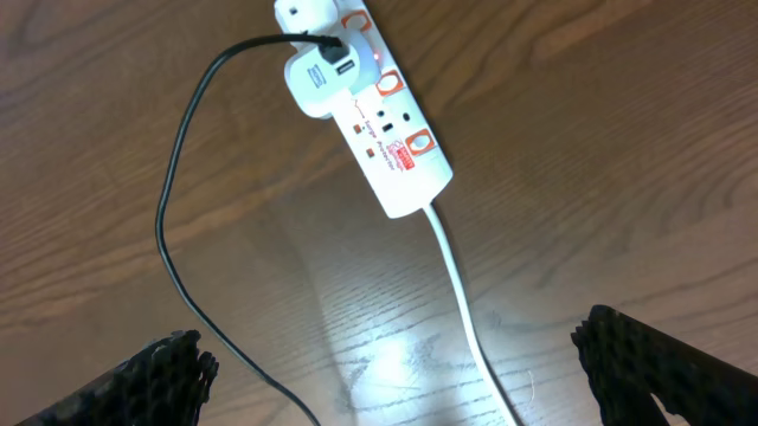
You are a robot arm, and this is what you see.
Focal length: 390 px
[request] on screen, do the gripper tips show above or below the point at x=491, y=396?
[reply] above
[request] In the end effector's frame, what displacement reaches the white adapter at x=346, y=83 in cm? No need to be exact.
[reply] left: 2 cm / up: 4 cm / forward: 22 cm
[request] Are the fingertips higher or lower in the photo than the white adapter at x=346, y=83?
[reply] lower
